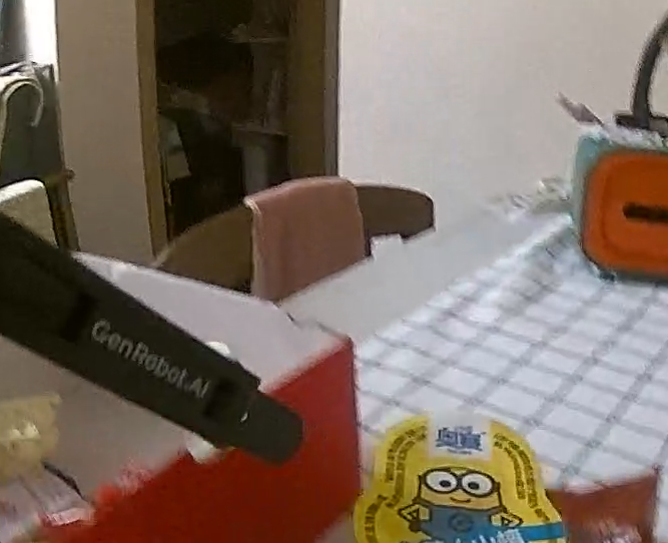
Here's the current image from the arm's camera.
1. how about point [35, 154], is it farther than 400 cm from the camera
No
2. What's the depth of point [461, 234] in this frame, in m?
Depth: 0.869 m.
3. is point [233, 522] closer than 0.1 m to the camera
No
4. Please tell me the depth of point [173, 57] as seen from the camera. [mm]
The depth is 3417 mm.
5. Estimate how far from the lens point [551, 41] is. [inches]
I'd estimate 45.1 in.
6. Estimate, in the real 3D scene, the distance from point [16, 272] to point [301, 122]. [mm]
I'd say 2970 mm.
